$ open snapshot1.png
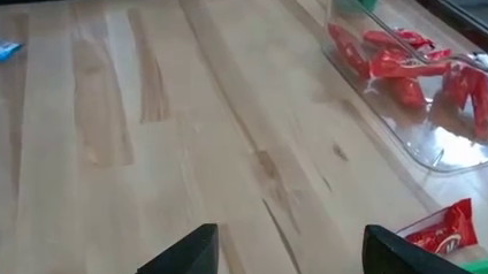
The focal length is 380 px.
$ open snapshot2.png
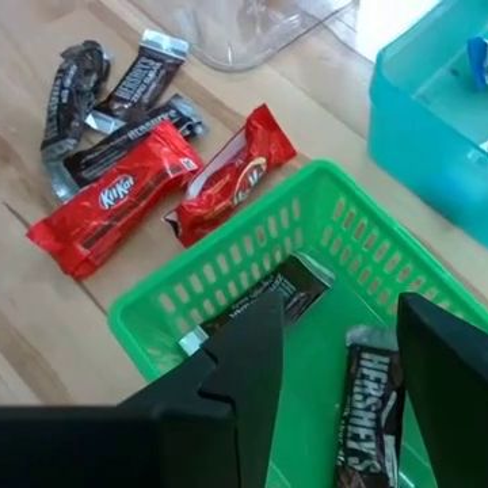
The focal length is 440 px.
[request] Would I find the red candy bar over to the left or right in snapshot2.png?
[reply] left
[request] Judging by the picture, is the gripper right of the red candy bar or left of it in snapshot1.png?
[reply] left
